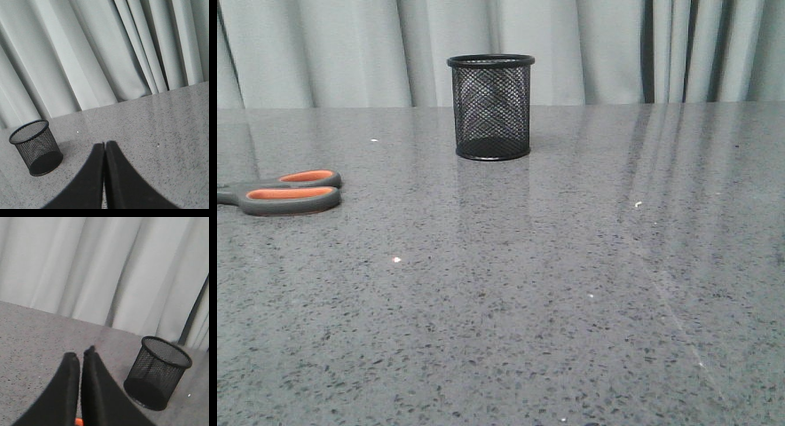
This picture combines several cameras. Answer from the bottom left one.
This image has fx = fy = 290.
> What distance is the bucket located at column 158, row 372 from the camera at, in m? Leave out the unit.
0.468
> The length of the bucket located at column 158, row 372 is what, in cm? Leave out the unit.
12.0
